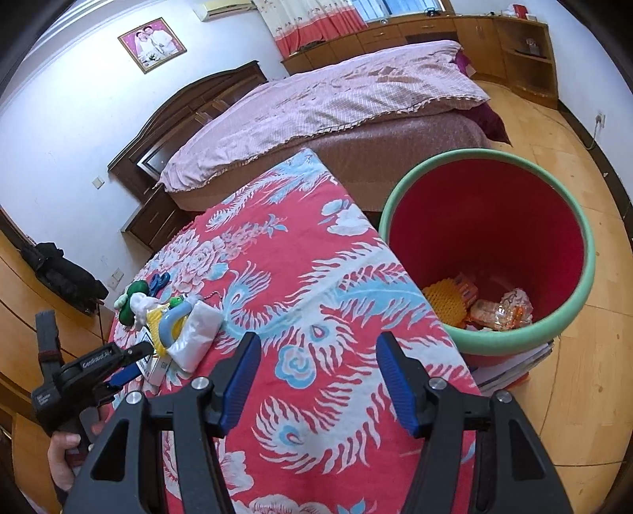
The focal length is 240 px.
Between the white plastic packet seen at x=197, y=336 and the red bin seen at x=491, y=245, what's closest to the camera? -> The white plastic packet
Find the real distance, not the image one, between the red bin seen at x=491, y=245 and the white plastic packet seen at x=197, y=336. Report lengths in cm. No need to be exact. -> Roughly 43 cm
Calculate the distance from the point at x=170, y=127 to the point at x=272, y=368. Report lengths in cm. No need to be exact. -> Roughly 238 cm
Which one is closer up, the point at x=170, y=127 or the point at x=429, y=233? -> The point at x=429, y=233
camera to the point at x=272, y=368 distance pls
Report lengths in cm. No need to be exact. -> Roughly 18 cm
